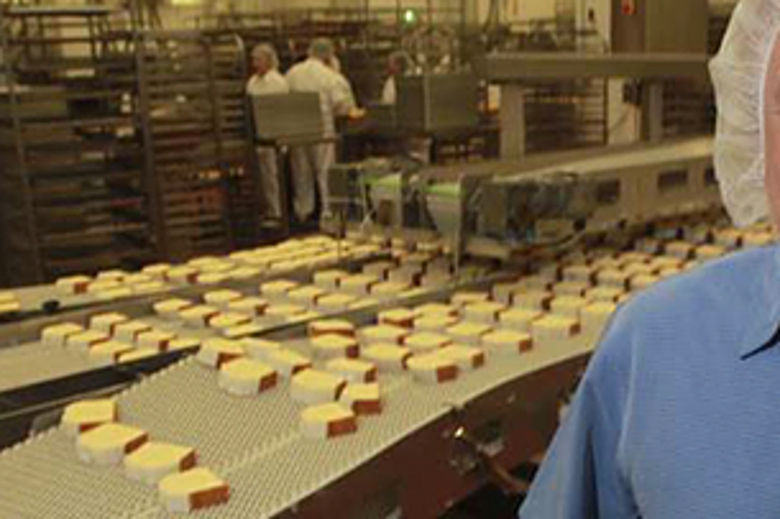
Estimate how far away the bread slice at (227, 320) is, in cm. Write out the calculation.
Edge pixels: (208, 320), (252, 320)
Physical size ~ 11.1 cm
Apparent size = 252 - 208 = 44 px
Focal length ~ 980 px
Depth = focal length * physical size / apparent size = 980 * 11.1 / 44 = 247.2 cm
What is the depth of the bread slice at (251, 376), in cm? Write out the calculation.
Edge pixels: (217, 376), (277, 376)
Physical size ~ 11.8 cm
Apparent size = 277 - 217 = 60 px
Depth = focal length * physical size / apparent size = 980 * 11.8 / 60 = 192.7 cm
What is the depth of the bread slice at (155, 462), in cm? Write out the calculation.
Edge pixels: (127, 474), (189, 447)
Physical size ~ 10.9 cm
Apparent size = sqrt((189 - 127)**2 + (474 - 447)**2) = 68 px
Depth = focal length * physical size / apparent size = 980 * 10.9 / 68 = 157.1 cm
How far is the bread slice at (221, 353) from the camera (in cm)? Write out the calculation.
Edge pixels: (198, 353), (244, 353)
Physical size ~ 9.6 cm
Apparent size = 244 - 198 = 46 px
Depth = focal length * physical size / apparent size = 980 * 9.6 / 46 = 204.5 cm
